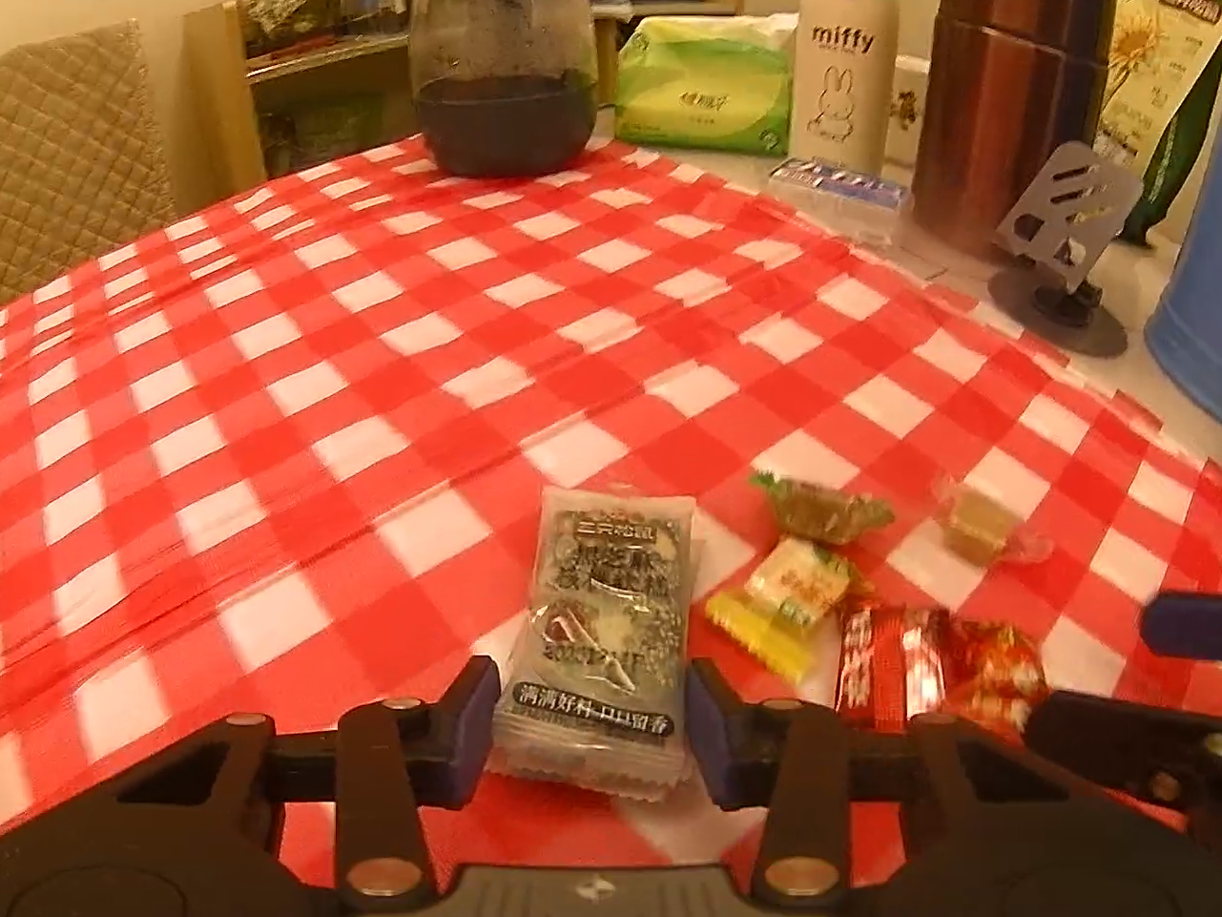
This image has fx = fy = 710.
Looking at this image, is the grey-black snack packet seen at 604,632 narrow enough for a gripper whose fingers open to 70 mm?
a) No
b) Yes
b
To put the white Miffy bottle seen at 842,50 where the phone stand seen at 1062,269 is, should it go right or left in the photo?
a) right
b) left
a
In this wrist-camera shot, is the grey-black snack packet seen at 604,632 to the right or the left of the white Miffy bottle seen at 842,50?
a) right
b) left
b
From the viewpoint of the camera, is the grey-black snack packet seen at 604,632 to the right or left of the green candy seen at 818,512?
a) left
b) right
a
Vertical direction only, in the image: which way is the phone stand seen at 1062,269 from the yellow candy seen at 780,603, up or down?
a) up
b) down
a
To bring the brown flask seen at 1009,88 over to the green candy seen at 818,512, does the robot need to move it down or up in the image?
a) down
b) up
a
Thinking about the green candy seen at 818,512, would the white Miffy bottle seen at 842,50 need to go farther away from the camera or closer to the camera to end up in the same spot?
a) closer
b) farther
a
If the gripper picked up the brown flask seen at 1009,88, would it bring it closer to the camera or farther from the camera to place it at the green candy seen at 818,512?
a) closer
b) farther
a
